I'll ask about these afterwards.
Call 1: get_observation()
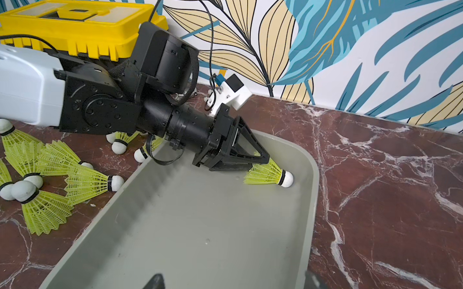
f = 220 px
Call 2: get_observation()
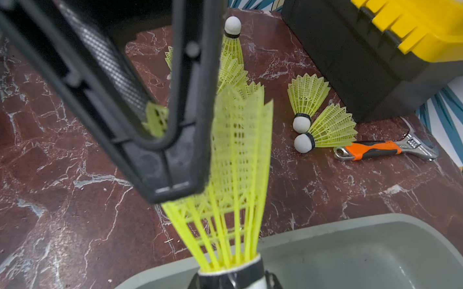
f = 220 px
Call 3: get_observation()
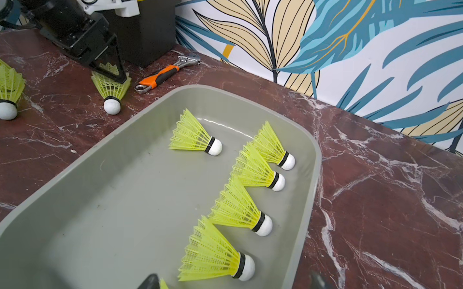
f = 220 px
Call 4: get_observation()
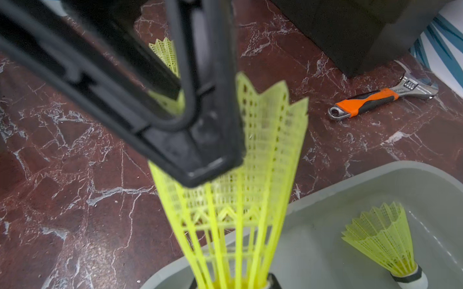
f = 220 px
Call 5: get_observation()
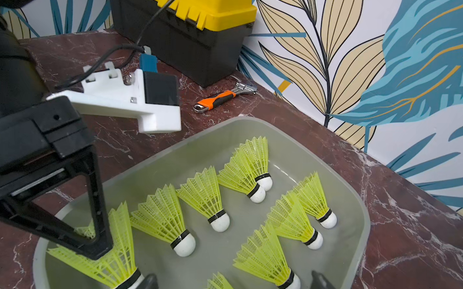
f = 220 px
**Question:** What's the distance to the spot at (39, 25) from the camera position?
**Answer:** 58.5 centimeters.

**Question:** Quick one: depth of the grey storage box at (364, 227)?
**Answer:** 28.4 centimeters.

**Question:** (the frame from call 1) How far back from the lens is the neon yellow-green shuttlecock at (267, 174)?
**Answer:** 36.0 centimeters.

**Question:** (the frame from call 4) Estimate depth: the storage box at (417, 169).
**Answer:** 22.7 centimeters.

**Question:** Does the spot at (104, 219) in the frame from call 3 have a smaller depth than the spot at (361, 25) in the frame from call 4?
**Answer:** Yes.

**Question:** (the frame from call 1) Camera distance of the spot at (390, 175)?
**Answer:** 38.9 centimeters.

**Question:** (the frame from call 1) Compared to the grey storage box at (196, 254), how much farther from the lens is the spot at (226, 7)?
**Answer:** 22.7 centimeters.

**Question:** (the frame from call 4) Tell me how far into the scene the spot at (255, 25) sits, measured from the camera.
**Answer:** 45.7 centimeters.

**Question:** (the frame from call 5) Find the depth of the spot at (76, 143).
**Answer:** 12.6 centimeters.

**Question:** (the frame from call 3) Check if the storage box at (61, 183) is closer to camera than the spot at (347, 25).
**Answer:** Yes.

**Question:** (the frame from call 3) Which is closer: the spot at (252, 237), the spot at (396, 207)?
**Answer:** The spot at (252, 237).

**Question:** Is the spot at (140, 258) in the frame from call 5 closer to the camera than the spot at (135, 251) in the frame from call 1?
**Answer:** Yes.

